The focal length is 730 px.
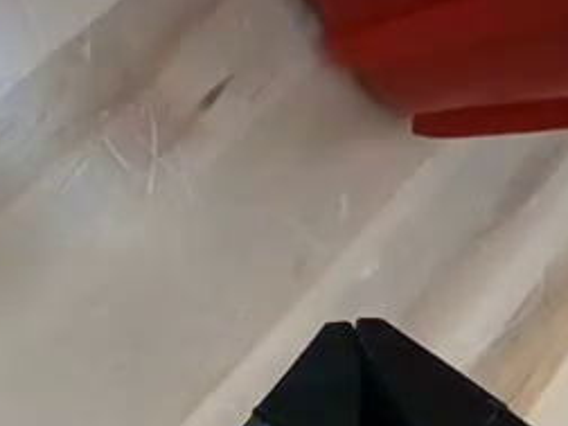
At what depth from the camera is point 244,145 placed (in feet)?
0.625

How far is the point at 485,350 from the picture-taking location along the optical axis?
0.751 ft

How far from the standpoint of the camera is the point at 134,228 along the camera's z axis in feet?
0.584

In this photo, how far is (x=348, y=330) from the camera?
0.328ft

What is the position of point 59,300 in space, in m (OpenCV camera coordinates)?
(-0.052, 0.021, 0.170)

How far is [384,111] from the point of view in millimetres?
210

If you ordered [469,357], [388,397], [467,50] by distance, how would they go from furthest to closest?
[469,357] > [467,50] > [388,397]

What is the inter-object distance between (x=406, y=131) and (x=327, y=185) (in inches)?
1.23

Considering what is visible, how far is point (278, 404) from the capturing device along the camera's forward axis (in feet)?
0.247

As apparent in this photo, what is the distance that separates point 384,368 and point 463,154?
0.150 metres

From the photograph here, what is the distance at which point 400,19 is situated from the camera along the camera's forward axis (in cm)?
16.5

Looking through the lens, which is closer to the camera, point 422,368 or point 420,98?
point 422,368

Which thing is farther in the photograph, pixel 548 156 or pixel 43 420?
pixel 548 156

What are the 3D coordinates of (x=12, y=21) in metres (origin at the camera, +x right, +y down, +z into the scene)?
(-0.060, -0.043, 0.164)

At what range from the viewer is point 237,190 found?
0.190m

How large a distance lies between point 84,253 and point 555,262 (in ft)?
0.508

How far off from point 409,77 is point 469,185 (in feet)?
0.180

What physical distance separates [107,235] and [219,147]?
3.6 cm

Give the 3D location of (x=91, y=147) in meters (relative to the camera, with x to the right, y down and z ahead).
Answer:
(-0.045, -0.015, 0.173)

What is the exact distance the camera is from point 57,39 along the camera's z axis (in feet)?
0.552

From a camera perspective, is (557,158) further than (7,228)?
Yes

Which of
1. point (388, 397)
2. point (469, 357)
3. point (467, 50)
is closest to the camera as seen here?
point (388, 397)

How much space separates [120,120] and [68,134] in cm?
1.3
